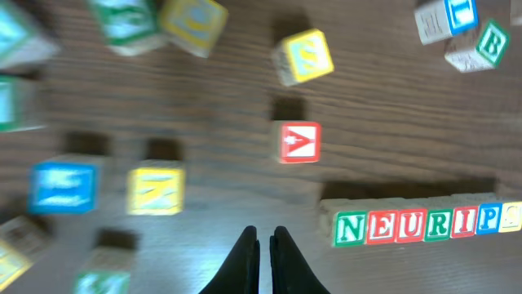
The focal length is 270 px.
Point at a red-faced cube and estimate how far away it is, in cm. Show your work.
Pixel: (296, 134)
Endpoints: (296, 122), (296, 162)
Apparent size = 162 - 122 = 40 px
Real size ≈ 3.0 cm
Distance from the camera = focal length * real size / apparent size = 270 * 3.0 / 40 = 20.2 cm
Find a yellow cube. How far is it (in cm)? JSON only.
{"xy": [157, 180], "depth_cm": 17.1}
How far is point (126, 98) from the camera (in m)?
0.188
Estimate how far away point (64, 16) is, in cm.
17.2
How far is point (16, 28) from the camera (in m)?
0.143
